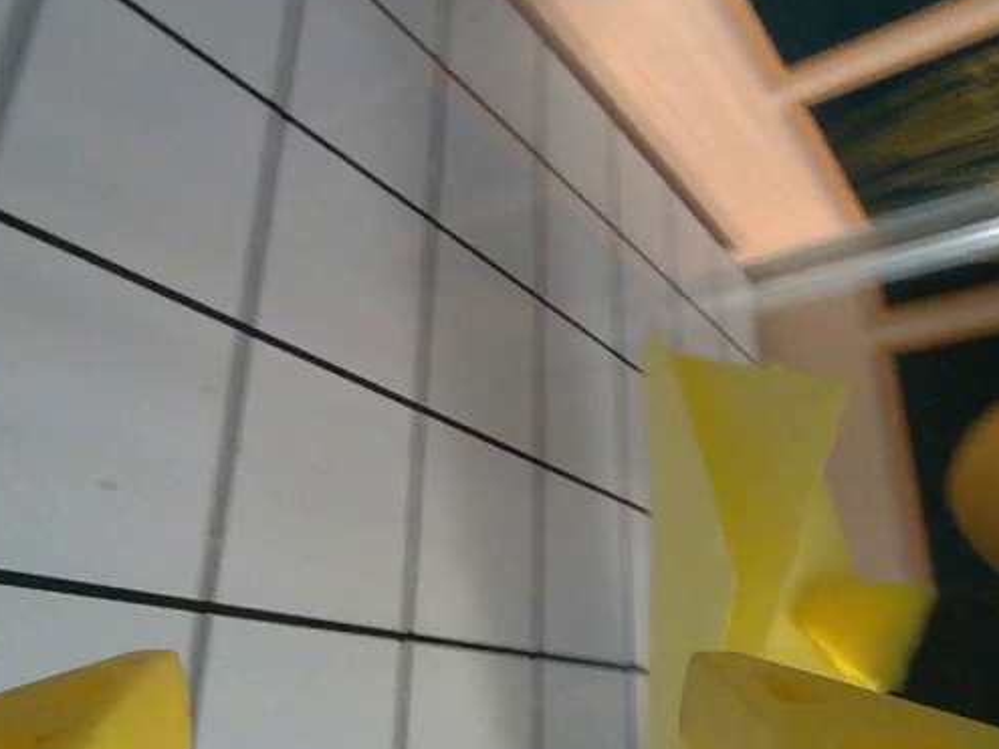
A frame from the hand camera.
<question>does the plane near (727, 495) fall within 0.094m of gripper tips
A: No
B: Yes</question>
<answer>A: No</answer>
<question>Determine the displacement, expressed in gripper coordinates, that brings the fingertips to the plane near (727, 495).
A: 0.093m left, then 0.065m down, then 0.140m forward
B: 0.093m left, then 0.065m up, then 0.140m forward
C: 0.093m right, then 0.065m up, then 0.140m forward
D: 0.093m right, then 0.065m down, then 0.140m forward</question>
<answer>D: 0.093m right, then 0.065m down, then 0.140m forward</answer>
